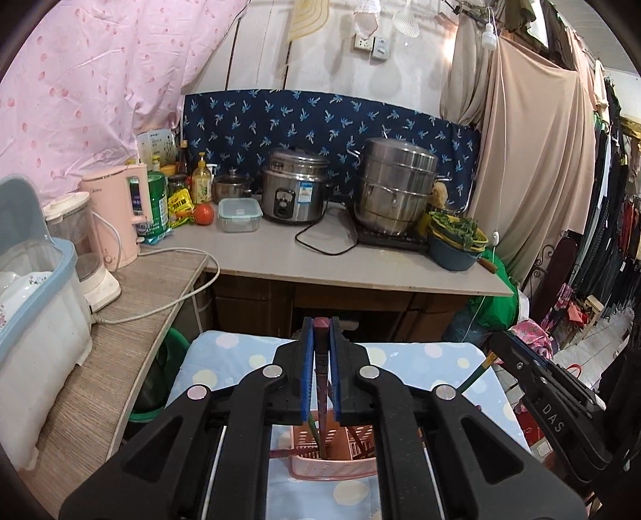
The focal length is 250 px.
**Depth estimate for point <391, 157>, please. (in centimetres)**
70.3 centimetres.

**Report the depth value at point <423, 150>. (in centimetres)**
70.2 centimetres.

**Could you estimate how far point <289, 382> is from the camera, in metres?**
0.076 metres.

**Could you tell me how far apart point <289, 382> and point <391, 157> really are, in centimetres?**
75.9 centimetres.

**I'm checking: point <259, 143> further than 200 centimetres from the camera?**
No.

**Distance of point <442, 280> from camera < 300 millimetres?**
No.

